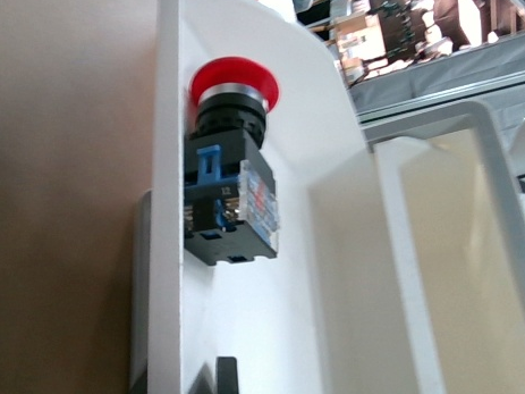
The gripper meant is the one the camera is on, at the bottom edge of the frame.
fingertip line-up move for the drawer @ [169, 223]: 0.2 inches left / 2.4 inches up
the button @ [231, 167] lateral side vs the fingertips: Right
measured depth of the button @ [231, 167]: 6.4 inches
